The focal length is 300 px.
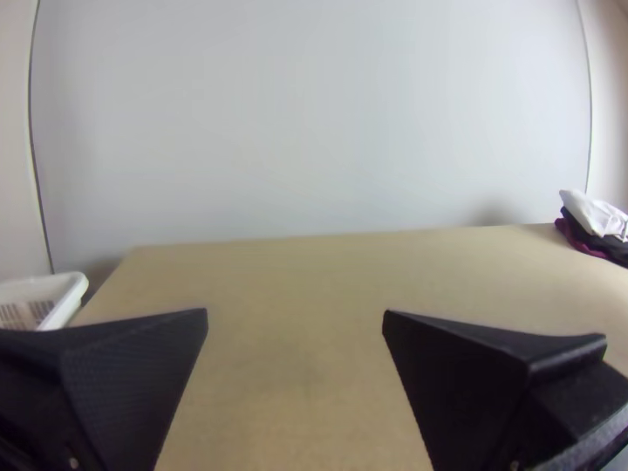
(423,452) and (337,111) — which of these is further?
(337,111)

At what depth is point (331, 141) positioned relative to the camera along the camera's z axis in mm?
643

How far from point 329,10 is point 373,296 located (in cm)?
59.4

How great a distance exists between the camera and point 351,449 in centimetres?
17.6

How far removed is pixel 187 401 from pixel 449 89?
80.1 cm

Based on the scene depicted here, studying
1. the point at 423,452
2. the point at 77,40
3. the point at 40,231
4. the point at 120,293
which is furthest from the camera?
the point at 40,231

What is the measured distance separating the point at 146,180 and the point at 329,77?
0.466 meters

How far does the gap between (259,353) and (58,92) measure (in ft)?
2.473

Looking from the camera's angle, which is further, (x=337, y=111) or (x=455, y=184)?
(x=455, y=184)

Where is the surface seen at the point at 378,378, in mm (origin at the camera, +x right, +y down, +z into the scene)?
(59, 127, 245)

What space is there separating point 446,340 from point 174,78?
0.670m

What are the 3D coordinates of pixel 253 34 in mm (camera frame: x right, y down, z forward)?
(-120, -427, 525)

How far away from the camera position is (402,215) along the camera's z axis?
29.04 inches

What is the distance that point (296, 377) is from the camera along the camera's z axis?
24.7 centimetres

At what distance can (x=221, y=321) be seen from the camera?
32.2 centimetres

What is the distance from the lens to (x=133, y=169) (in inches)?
22.88

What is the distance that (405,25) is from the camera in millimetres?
564

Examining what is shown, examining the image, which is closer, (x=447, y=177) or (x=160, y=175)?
(x=160, y=175)

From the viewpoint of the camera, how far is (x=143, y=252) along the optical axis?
503 millimetres

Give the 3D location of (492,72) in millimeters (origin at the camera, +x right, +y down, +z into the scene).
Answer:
(500, -447, 635)

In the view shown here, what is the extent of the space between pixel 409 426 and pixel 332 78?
0.633 m

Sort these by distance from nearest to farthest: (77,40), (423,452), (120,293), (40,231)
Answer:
1. (423,452)
2. (120,293)
3. (77,40)
4. (40,231)

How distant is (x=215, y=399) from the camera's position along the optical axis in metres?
0.217
